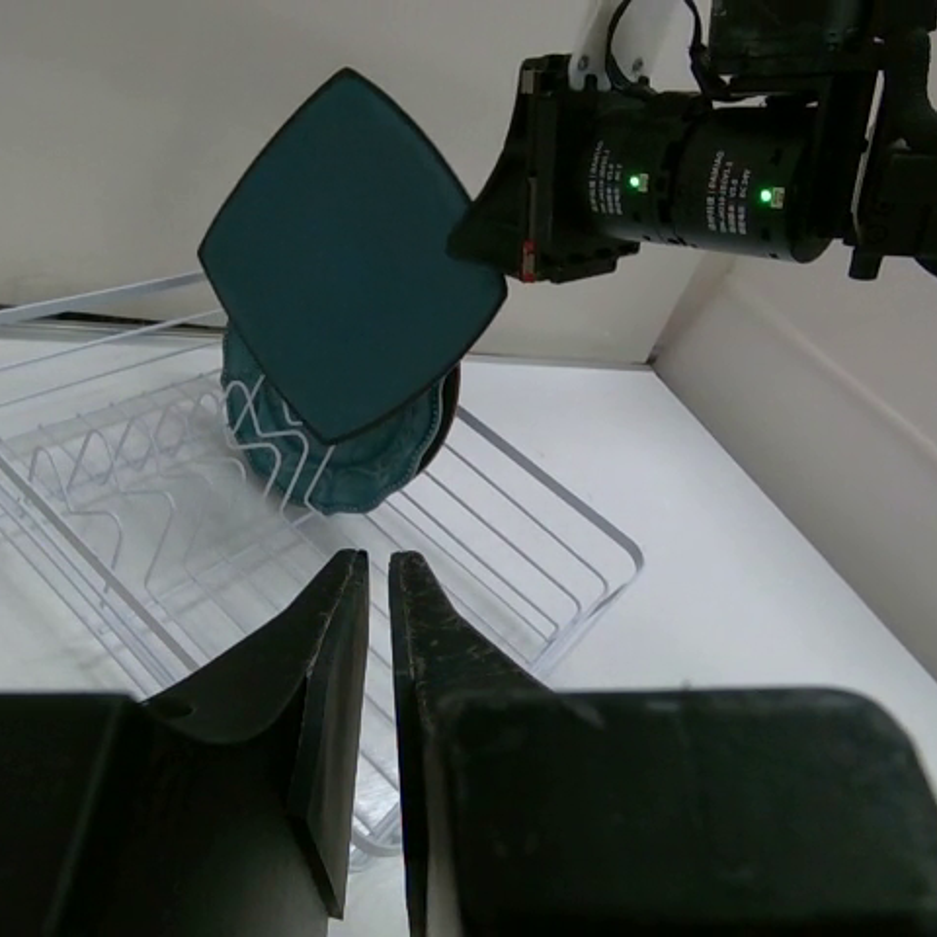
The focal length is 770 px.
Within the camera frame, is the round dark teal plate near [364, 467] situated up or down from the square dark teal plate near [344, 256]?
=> down
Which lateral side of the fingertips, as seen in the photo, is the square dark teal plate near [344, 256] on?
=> left
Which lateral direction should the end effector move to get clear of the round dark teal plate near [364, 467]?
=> right
